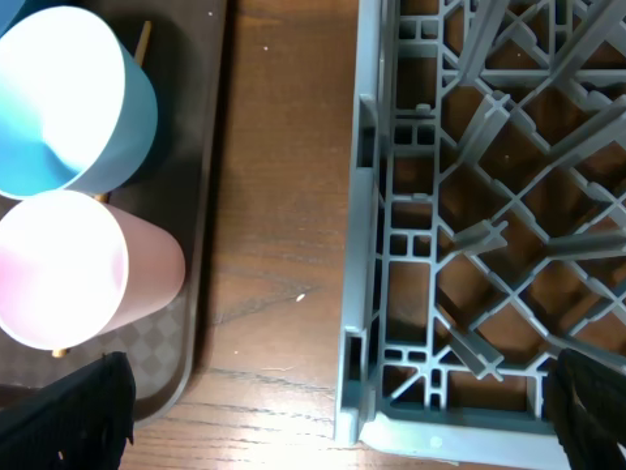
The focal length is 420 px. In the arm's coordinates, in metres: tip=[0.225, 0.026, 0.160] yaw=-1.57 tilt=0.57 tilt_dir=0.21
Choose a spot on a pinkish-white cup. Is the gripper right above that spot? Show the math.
Pinkish-white cup: pixel (84, 265)
Spot straight below the gripper: (360, 342)
Error right in the picture ≈ -0.169 m
Error up in the picture ≈ 0.034 m
Picture right, in the arm's axes = (cos(yaw), sin(yaw)) = (cos(-1.57), sin(-1.57)) = (0.001, -1.000)
Picture up, in the arm's axes = (-sin(yaw), cos(yaw)) = (1.000, 0.001)
Move = error right × picture right + error up × picture up = -0.169 × (0.001, -1.000) + 0.034 × (1.000, 0.001) = (0.034, 0.169) m
New position = tip + move = (0.225, 0.026) + (0.034, 0.169) = (0.259, 0.195) m
Length of the move = √(0.034² + 0.169²) = 0.172 m
Lined up (within 0.02 m)? 0.172 ≥ 0.02, so no
